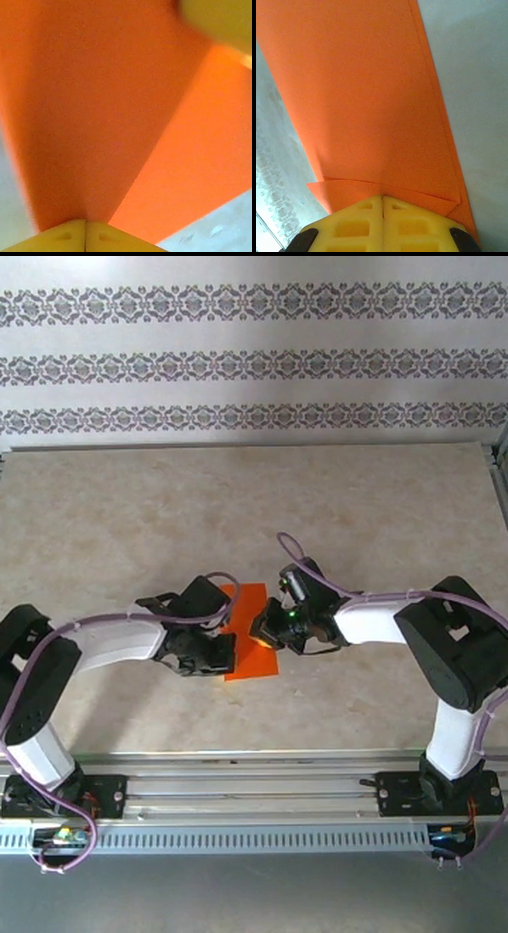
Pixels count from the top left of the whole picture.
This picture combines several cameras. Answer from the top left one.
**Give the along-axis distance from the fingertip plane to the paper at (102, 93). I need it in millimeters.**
7 mm along the approach axis.

